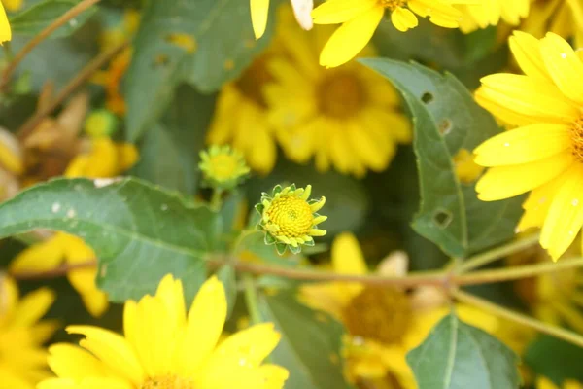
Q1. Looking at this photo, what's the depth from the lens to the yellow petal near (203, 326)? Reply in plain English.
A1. 225 mm, roughly.

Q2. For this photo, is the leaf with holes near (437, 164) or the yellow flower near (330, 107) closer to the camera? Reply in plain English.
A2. The leaf with holes, it seems.

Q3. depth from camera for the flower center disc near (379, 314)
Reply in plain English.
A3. Approximately 300 mm.

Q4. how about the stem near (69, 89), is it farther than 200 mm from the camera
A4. yes

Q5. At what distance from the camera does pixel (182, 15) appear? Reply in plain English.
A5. Approximately 277 mm.

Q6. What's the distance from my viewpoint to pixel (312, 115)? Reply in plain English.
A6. About 336 mm from the camera.

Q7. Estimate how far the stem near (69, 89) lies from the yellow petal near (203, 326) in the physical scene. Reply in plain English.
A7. Roughly 96 mm in a straight line.

